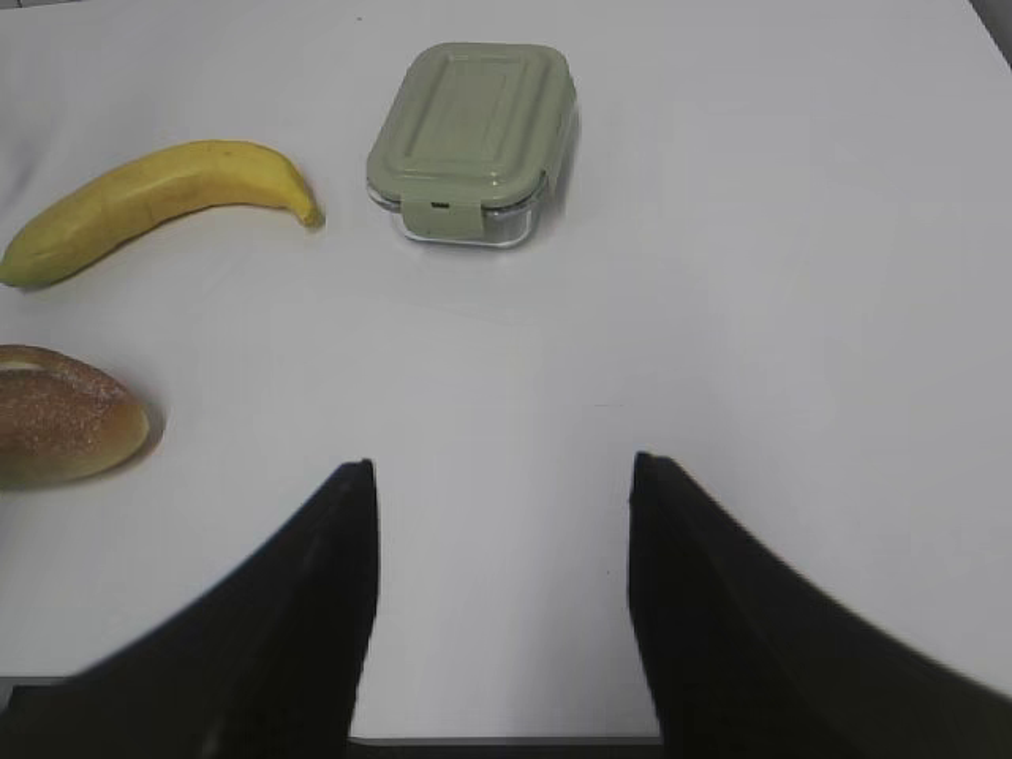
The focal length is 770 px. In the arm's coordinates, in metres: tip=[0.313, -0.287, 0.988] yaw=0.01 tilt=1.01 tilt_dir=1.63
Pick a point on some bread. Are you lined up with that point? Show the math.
Bread: pixel (71, 422)
Going straight down, the gripper lands at: (540, 729)
Offset right in the picture ~ -0.213 m
Offset up in the picture ~ 0.131 m
Picture right, in the arm's axes = (cos(yaw), sin(yaw)) = (cos(0.01), sin(0.01)) = (1.000, 0.010)
Picture up, in the arm's axes = (-sin(yaw), cos(yaw)) = (-0.010, 1.000)
Move = offset right * picture right + offset up * picture up = -0.213 * (1.000, 0.010) + 0.131 * (-0.010, 1.000) = (-0.214, 0.129) m
Goal = tip + move = (0.313, -0.287) + (-0.214, 0.129) = (0.099, -0.158) m
Distance to move = sqrt((-0.214)**2 + 0.129**2) = 0.250 m
Lined up (within 0.02 m)? 0.250 >= 0.02, so no
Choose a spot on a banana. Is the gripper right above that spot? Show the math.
Banana: pixel (169, 182)
Going straight down, the gripper lands at: (540, 729)
Offset right in the picture ~ -0.218 m
Offset up in the picture ~ 0.311 m
Picture right, in the arm's axes = (cos(yaw), sin(yaw)) = (cos(0.01), sin(0.01)) = (1.000, 0.010)
Picture up, in the arm's axes = (-sin(yaw), cos(yaw)) = (-0.010, 1.000)
Move = offset right * picture right + offset up * picture up = -0.218 * (1.000, 0.010) + 0.311 * (-0.010, 1.000) = (-0.221, 0.309) m
Goal = tip + move = (0.313, -0.287) + (-0.221, 0.309) = (0.092, 0.022) m
Distance to move = sqrt((-0.221)**2 + 0.309**2) = 0.380 m
Lined up (within 0.02 m)? 0.380 >= 0.02, so no
